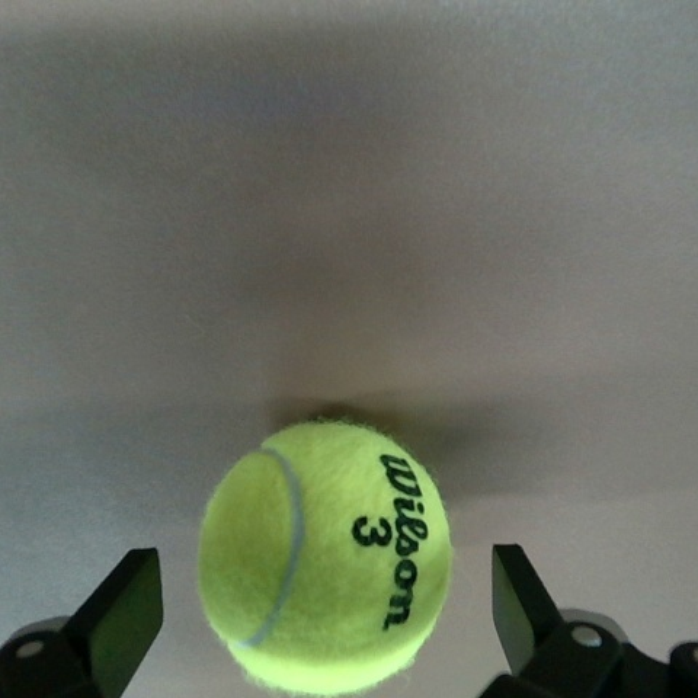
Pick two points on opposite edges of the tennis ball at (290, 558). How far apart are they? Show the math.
Real size ≈ 6.2 cm
Opposite edges: (199, 558), (451, 558)
Size in the image = 451 − 199 = 252 px
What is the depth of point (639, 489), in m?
0.18
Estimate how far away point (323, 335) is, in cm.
15.4
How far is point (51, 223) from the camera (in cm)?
14.0
